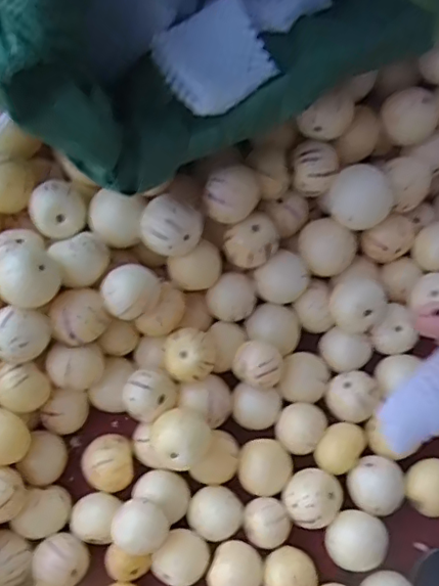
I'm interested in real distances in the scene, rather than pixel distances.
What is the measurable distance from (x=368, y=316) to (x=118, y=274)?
0.746ft

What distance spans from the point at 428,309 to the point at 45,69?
0.273 metres

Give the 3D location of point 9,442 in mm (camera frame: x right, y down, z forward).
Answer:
(-177, 126, 483)

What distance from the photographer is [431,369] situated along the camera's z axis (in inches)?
14.79

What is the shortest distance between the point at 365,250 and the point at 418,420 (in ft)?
0.743

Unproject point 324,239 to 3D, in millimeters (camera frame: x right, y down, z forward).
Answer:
(98, -48, 548)

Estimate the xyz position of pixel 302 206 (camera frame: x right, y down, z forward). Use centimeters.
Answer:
(7.8, -8.0, 55.8)

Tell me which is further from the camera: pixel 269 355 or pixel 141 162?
pixel 269 355

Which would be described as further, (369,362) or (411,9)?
(369,362)

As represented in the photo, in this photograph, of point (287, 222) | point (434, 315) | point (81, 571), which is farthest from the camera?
point (287, 222)

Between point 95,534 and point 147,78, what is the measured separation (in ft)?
1.226

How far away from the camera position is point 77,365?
500 millimetres

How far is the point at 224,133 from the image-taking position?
44.8 cm

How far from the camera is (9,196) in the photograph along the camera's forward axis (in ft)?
1.673

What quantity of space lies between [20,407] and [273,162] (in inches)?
12.04

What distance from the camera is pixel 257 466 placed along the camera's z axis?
51.8cm

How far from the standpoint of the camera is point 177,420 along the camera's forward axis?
487 mm

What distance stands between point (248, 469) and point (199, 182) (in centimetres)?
26.4

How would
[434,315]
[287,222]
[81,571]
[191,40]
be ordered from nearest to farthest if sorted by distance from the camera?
[434,315] → [191,40] → [81,571] → [287,222]

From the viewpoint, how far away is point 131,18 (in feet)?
1.395

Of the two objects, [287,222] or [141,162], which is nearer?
[141,162]

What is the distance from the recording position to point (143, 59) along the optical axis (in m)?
0.436

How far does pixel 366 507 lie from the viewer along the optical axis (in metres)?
0.507
